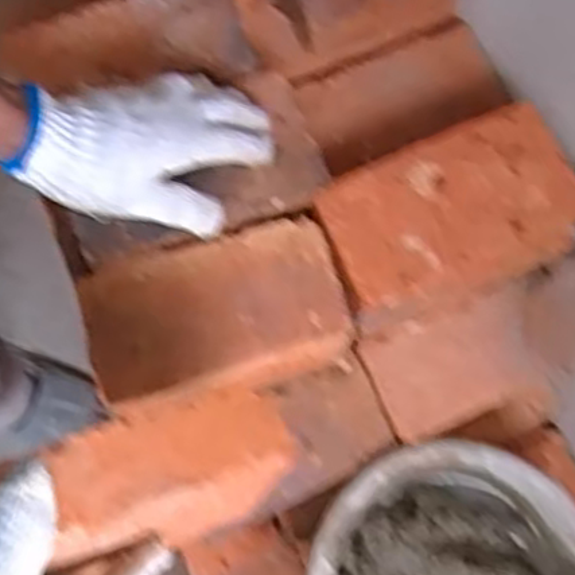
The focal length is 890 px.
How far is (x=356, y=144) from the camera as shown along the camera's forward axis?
2.388ft

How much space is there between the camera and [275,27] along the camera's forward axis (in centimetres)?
74.1

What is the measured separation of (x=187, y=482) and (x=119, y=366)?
0.609ft

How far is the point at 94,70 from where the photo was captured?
2.212ft

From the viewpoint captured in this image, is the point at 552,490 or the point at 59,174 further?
the point at 552,490

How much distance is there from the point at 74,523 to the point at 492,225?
0.380 metres

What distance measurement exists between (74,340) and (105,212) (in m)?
0.737

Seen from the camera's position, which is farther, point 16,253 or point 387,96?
point 16,253

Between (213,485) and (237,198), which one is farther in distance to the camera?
(237,198)

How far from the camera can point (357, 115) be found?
0.746m

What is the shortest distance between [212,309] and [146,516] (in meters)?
0.197

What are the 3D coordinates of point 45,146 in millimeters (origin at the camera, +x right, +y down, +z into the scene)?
(-148, -86, 531)

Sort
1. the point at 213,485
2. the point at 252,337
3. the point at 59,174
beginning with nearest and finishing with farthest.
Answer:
1. the point at 213,485
2. the point at 59,174
3. the point at 252,337

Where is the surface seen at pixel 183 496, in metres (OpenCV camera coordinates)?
(-0.055, 0.110, 0.479)

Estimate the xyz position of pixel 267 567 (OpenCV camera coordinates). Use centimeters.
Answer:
(-2.2, 29.1, 95.7)

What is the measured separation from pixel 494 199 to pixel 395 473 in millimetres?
253

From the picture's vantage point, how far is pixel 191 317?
0.641 meters

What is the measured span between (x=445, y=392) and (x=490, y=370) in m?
0.045

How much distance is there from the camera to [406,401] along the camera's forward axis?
80.1 cm

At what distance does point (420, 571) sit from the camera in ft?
2.594

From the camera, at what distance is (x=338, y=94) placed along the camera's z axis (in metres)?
0.745

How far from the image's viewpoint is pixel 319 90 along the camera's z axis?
74.3 cm

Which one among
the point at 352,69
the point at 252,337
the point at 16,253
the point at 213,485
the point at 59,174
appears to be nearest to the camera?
the point at 213,485
